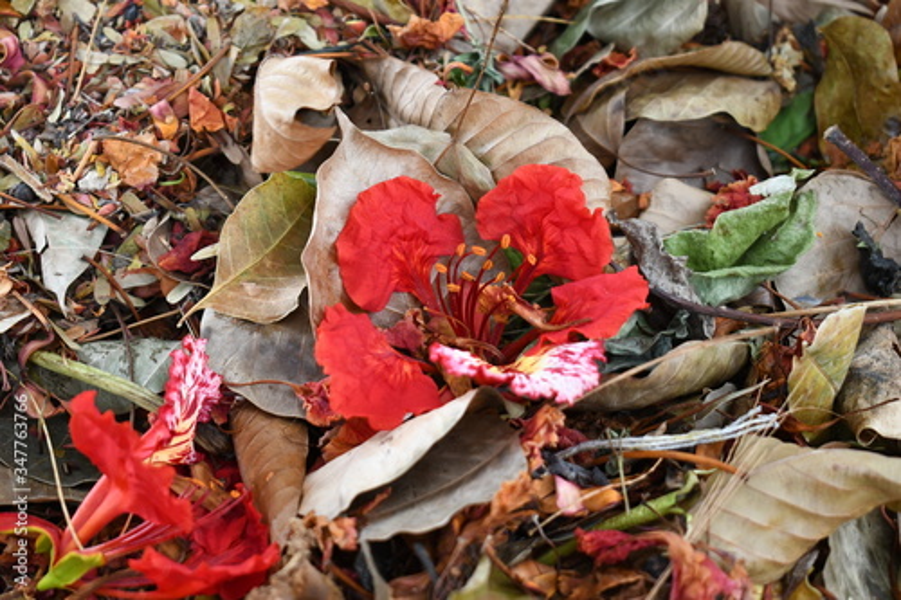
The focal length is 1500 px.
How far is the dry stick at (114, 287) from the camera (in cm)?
46.1
